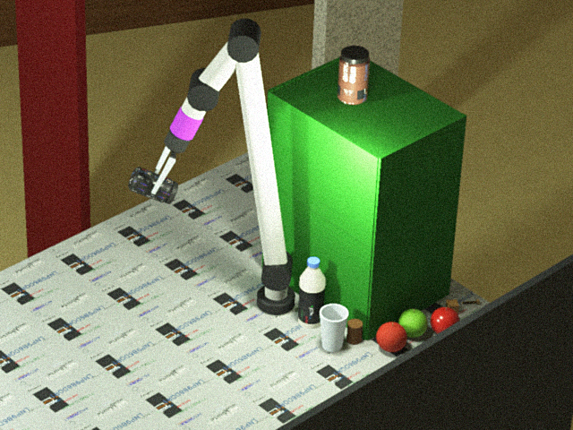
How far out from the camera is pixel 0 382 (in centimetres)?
518.9

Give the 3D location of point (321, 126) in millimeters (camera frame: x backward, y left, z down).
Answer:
(-5167, -87, -217)

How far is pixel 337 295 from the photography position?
17.671 feet

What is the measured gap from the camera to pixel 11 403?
512.7 cm

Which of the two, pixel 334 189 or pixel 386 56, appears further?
pixel 386 56

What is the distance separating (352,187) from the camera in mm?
5168

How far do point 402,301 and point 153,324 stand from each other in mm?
642

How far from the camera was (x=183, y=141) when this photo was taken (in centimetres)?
519.5

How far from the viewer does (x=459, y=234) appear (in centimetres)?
738.7

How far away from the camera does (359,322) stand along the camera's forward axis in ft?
17.531

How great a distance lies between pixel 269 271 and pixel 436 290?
17.82 inches

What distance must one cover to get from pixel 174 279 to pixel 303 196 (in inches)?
18.05

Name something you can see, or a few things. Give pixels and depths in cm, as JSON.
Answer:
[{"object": "cylinder", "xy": [354, 331], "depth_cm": 533.2}]

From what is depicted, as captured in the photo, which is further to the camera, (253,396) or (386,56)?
(386,56)

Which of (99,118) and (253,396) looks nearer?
(253,396)

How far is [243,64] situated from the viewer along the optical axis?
16.521 feet

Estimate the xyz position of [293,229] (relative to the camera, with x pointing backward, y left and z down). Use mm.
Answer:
(-5425, -17, 38)

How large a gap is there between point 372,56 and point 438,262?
2051 mm
